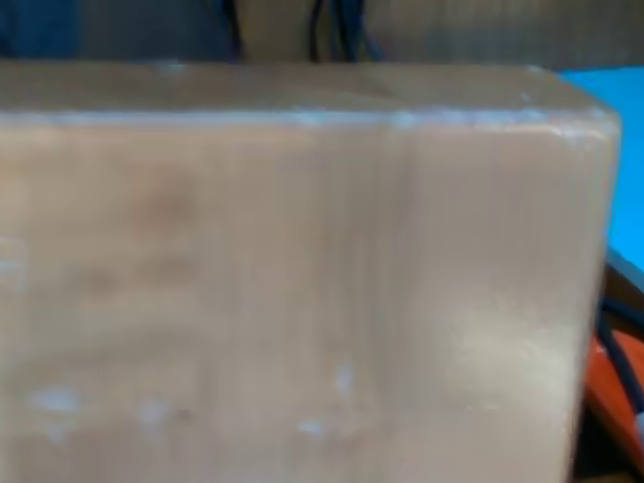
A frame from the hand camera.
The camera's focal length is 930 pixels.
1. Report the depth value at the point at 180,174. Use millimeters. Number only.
180
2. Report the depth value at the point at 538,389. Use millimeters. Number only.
220
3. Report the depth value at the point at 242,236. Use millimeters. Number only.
188
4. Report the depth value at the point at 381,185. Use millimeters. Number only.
191
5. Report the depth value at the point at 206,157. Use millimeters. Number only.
180
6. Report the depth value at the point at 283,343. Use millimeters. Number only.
200
